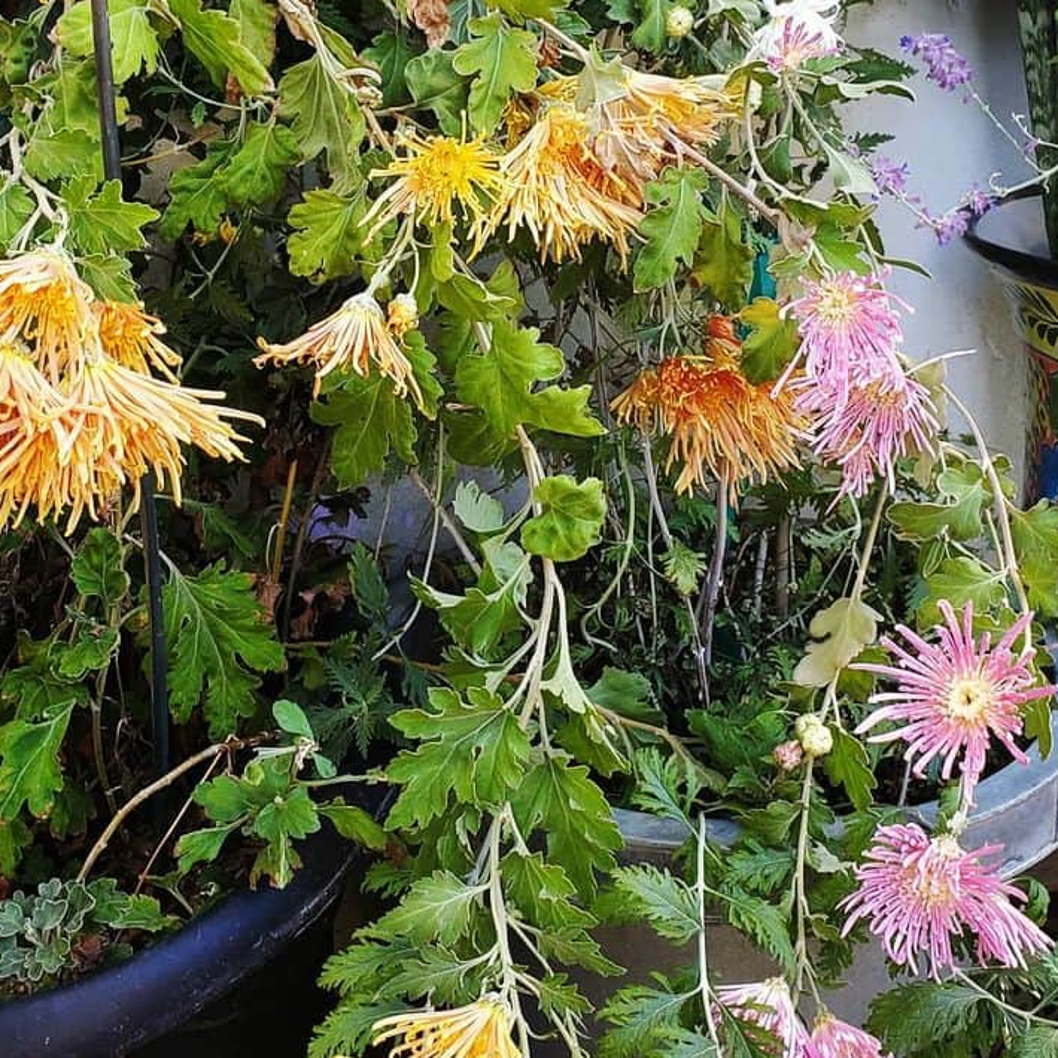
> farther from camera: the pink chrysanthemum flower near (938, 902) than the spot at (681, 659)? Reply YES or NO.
NO
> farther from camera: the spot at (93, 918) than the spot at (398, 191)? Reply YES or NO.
YES
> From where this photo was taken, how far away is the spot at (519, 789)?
0.898 metres
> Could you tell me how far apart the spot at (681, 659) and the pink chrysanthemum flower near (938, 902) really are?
0.333 metres
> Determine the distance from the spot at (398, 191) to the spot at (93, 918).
0.391 metres
